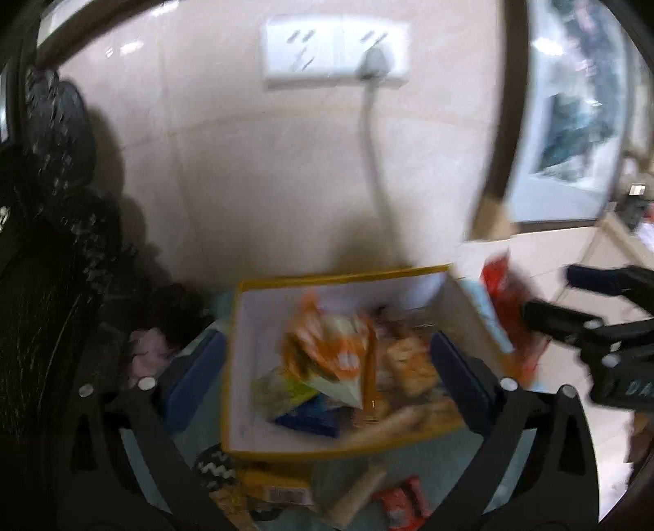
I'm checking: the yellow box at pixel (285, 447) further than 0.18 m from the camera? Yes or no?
yes

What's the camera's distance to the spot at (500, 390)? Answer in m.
0.061

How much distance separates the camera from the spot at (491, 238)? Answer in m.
0.378

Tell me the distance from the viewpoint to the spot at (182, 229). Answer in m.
0.337

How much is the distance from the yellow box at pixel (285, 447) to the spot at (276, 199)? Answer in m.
0.336

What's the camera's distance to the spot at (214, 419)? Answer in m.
0.280

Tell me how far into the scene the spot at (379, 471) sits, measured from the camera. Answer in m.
0.225

